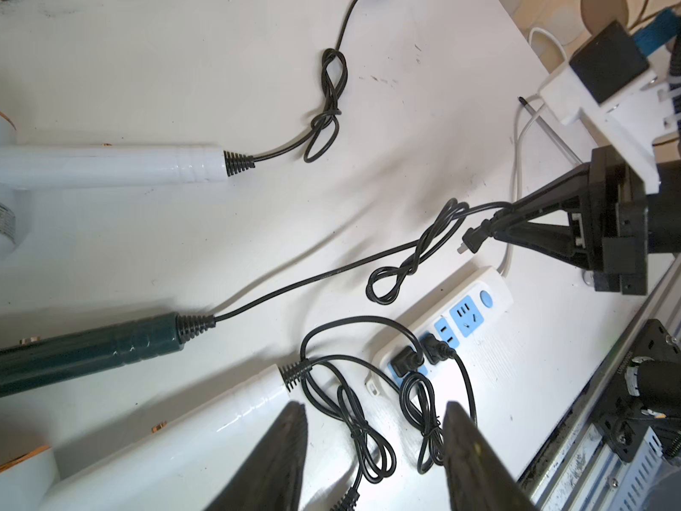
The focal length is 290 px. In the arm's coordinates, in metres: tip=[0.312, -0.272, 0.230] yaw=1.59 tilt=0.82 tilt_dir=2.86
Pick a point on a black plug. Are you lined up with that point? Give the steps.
Black plug: at (408, 360)
Going straight down, the gripper lands at: (311, 373)
Offset right in the image ~ 0.083 m
Offset up in the image ~ 0.011 m
Image right, in the arm's axes = (cos(yaw), sin(yaw)) = (cos(1.59), sin(1.59)) = (-0.019, 1.000)
Image up, in the arm's axes = (-sin(yaw), cos(yaw)) = (-1.000, -0.019)
Move = offset right * image right + offset up * image up = 0.083 * (-0.019, 1.000) + 0.011 * (-1.000, -0.019) = (-0.013, 0.083) m
Target = tip + move = (0.312, -0.272) + (-0.013, 0.083) = (0.299, -0.189) m
Length of the move = sqrt((-0.013)**2 + 0.083**2) = 0.084 m
Lined up (within 0.02 m)? 0.084 >= 0.02, so no
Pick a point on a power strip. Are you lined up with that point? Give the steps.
Power strip: at (479, 300)
Going straight down, the gripper lands at: (311, 373)
Offset right in the image ~ 0.184 m
Offset up in the image ~ 0.071 m
Image right, in the arm's axes = (cos(yaw), sin(yaw)) = (cos(1.59), sin(1.59)) = (-0.019, 1.000)
Image up, in the arm's axes = (-sin(yaw), cos(yaw)) = (-1.000, -0.019)
Move = offset right * image right + offset up * image up = 0.184 * (-0.019, 1.000) + 0.071 * (-1.000, -0.019) = (-0.074, 0.183) m
Target = tip + move = (0.312, -0.272) + (-0.074, 0.183) = (0.238, -0.089) m
Length of the move = sqrt((-0.074)**2 + 0.183**2) = 0.197 m
Lined up (within 0.02 m)? 0.197 >= 0.02, so no
